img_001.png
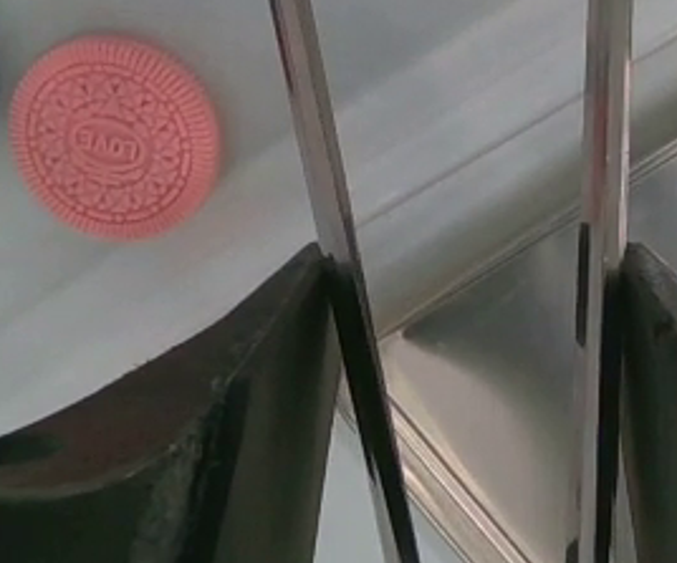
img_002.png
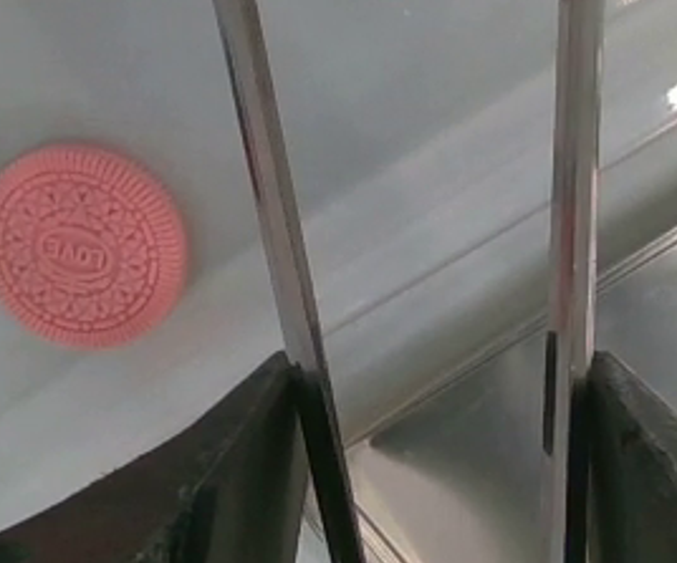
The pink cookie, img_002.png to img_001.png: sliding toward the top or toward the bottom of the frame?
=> Toward the top
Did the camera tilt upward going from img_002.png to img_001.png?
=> No
